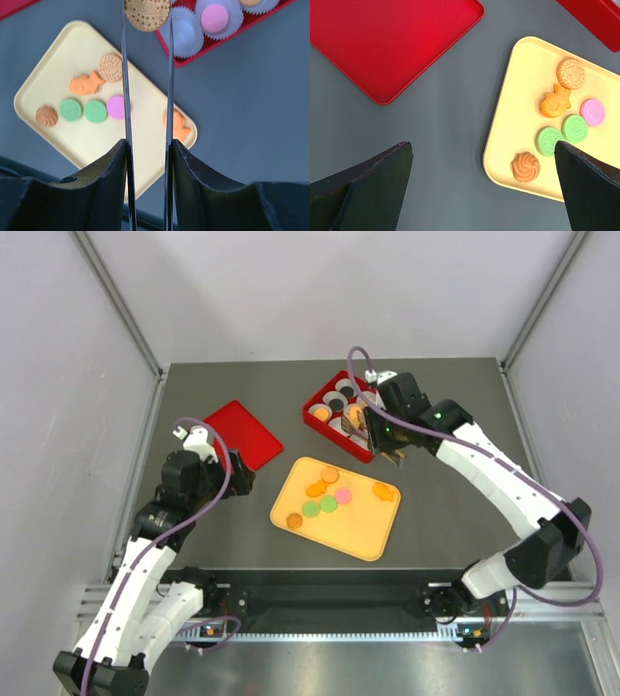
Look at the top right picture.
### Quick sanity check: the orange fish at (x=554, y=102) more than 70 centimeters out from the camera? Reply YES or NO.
NO

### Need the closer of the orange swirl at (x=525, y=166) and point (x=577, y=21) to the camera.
orange swirl at (x=525, y=166)

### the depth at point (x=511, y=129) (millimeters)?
347

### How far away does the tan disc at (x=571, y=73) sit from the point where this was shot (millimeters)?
368

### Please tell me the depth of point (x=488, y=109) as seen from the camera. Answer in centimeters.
34.5

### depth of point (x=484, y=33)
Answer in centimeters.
35.6

